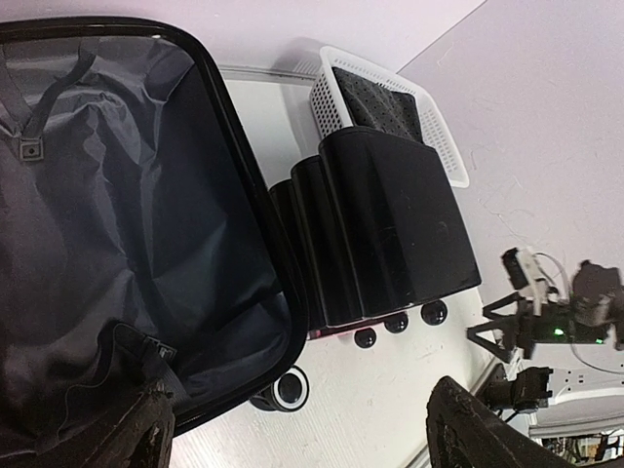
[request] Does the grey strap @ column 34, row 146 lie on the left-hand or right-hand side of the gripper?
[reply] In this image, the grey strap @ column 34, row 146 sits on the gripper's left.
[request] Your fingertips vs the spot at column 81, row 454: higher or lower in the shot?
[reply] In the shot, the fingertips appear higher than the spot at column 81, row 454.
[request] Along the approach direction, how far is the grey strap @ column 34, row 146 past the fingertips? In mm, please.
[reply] The along-axis distance from the fingertips to the grey strap @ column 34, row 146 works out to 224 mm.
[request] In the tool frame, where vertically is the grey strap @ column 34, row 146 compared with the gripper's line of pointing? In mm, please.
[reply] In the end effector frame, the vertical misalignment between the approach axis and the grey strap @ column 34, row 146 is 51 mm up.
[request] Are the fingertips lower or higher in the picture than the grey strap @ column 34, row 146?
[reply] In the picture, the fingertips appear lower than the grey strap @ column 34, row 146.
